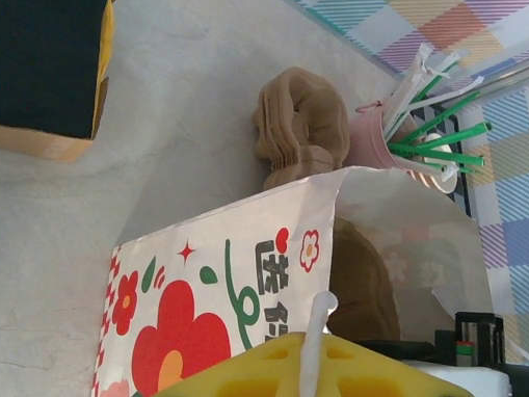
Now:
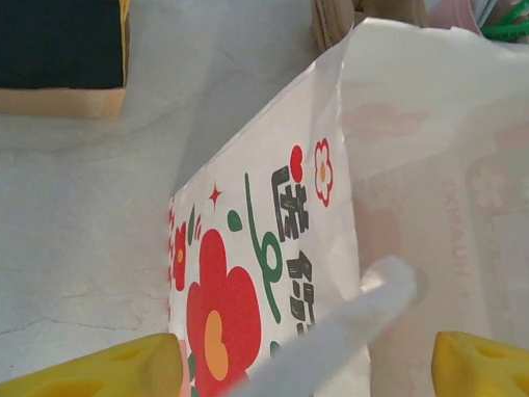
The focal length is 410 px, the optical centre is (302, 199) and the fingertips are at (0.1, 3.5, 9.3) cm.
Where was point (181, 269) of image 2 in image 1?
[126, 314]
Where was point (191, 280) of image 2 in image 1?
[144, 324]
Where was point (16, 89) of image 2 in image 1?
out of view
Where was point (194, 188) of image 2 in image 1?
[156, 242]
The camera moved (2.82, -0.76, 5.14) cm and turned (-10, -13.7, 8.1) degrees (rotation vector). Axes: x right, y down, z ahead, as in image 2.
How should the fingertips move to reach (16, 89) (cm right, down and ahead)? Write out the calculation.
Match in image 1: out of view, so can't triangulate
Depth ≈ 24.5 cm
Right of the camera ≈ -17.4 cm
Down from the camera ≈ -6.7 cm
From the fingertips = (right, down, depth) - fingertips = (-17.4, -6.7, 24.5) - (0.1, 3.5, 9.3) = (-17.5, -10.2, 15.2) cm
Between the fingers? no
